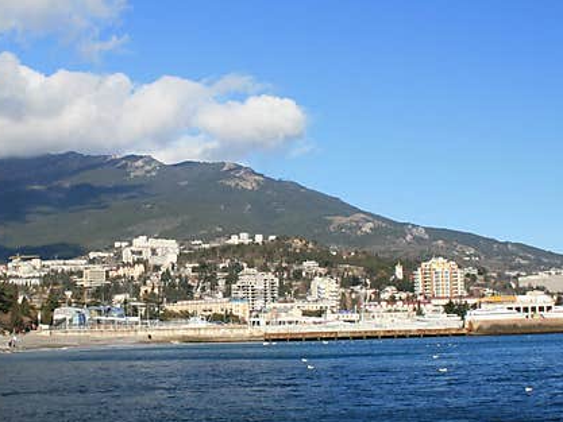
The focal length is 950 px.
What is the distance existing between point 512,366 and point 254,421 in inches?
1587

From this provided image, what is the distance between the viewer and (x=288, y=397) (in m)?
36.6

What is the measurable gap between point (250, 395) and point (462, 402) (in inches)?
348

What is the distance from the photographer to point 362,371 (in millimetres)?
59188

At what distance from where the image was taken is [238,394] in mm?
39021

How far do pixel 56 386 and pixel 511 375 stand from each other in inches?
954

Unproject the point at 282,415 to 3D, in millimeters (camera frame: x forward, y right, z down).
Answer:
(28464, 45, 6188)

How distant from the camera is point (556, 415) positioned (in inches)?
1114

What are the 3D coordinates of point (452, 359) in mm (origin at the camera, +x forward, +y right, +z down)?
(79017, 13949, 12231)

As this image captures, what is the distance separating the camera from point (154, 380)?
50951 millimetres

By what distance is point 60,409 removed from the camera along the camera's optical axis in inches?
1236

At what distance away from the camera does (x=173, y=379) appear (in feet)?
172

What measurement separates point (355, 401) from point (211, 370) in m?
31.9

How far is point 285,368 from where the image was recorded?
65543mm

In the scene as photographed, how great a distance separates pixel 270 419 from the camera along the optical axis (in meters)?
27.3

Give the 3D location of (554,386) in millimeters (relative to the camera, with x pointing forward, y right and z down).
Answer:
(42314, 11793, 7685)
